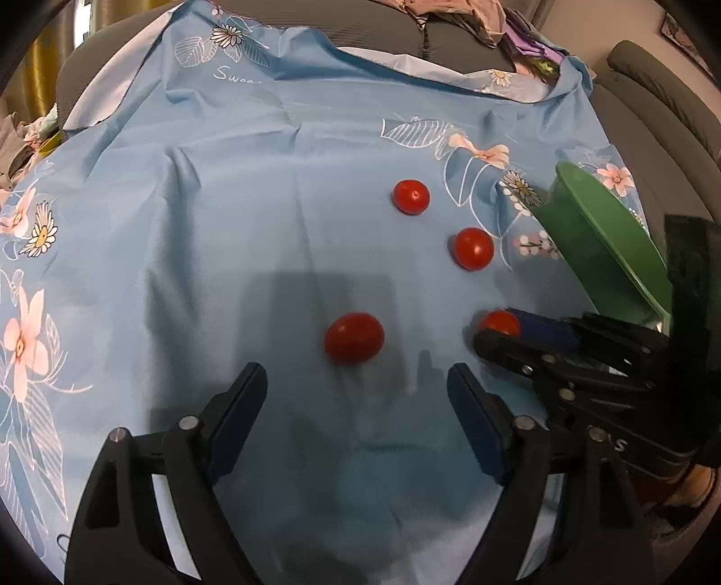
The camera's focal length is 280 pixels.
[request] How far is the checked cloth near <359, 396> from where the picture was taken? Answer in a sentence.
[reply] I can't see the checked cloth here.
[request] Does the spot at <320, 176> or the blue floral cloth near <225, 224> sit farther from the camera? Tell me briefly.
[reply] the spot at <320, 176>
[request] The spot at <160, 222> is how far from the spot at <270, 159>? Tell me briefly.
[reply] Somewhere around 0.114 m.
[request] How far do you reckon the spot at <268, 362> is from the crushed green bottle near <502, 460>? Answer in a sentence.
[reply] There isn't a crushed green bottle in this view.
